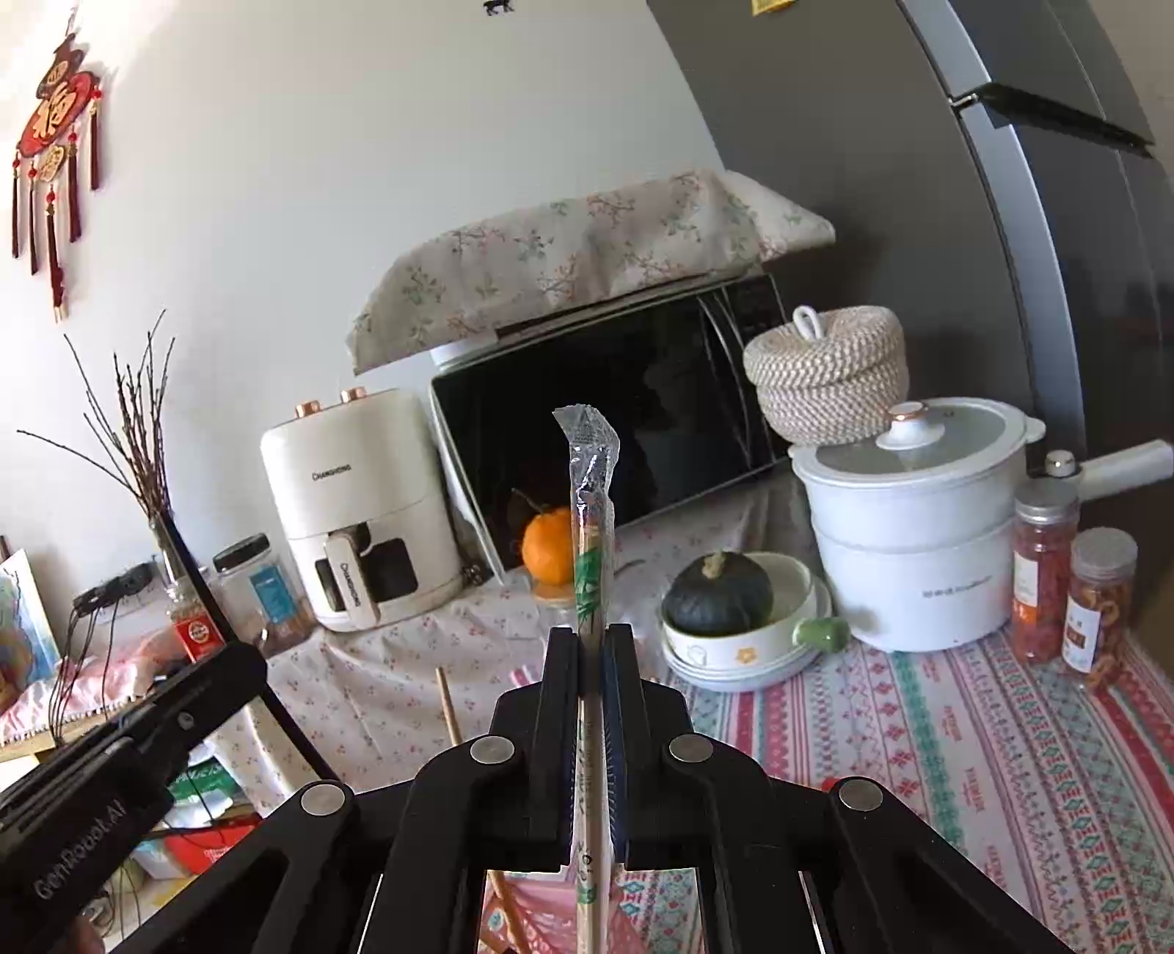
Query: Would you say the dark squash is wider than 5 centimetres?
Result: Yep
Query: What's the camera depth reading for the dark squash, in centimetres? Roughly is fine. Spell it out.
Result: Forty-eight centimetres
